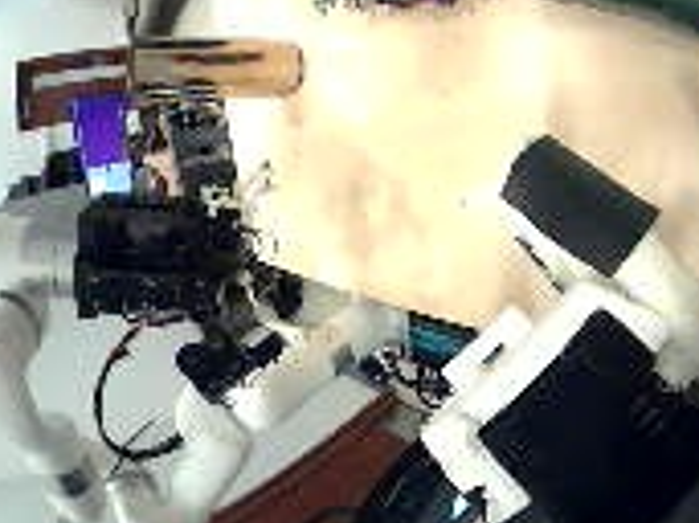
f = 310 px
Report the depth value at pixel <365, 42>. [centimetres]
Roughly 36.3cm
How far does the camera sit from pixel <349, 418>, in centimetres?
Roughly 171.3cm
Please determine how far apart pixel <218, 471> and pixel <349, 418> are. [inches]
Roughly 56.8in
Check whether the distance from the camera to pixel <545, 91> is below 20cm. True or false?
False
